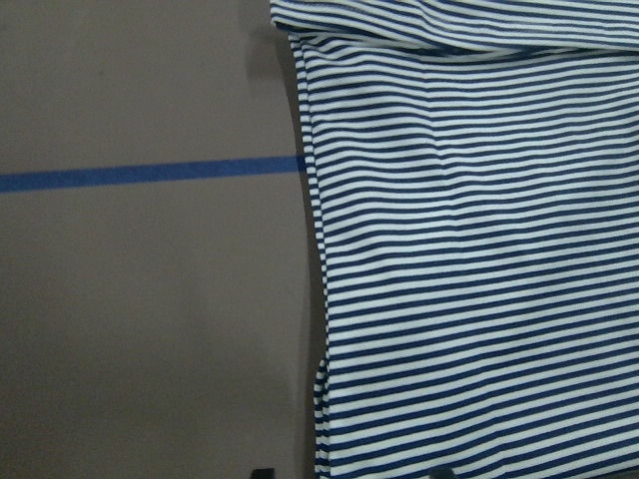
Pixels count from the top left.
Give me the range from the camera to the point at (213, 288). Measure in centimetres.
22.7 cm.
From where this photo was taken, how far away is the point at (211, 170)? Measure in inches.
9.5 in.
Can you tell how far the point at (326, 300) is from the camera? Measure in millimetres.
228 mm.
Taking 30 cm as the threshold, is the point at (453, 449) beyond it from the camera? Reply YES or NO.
NO.
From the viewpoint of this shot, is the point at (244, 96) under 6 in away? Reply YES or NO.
NO.
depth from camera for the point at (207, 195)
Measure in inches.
9.4 in.
